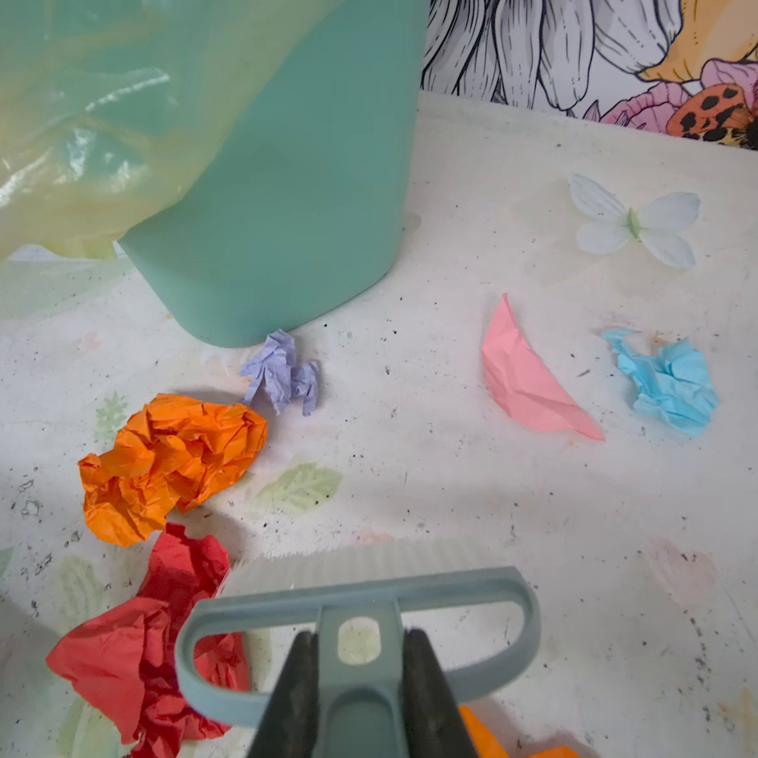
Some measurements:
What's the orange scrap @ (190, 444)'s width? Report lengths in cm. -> Around 6.9cm across.
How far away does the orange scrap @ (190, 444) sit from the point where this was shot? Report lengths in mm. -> Somewhere near 268mm.
